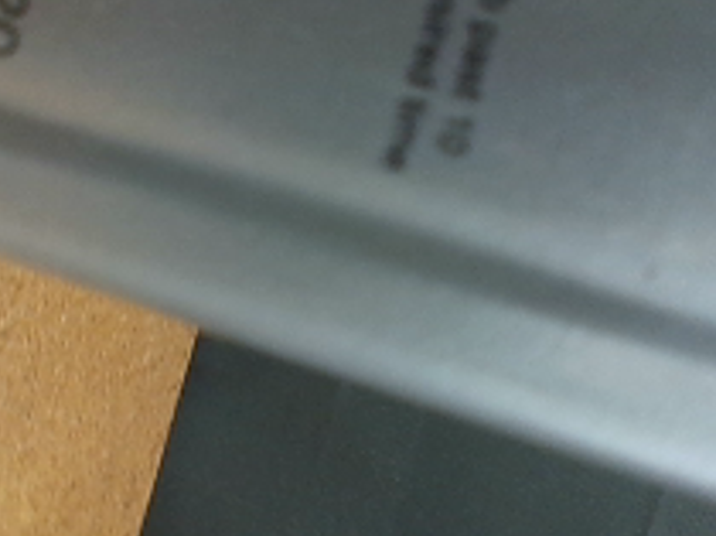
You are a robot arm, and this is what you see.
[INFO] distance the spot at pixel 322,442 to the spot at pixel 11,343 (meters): 0.167
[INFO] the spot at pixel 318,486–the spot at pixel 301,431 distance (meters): 0.023
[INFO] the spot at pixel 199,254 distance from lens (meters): 0.057
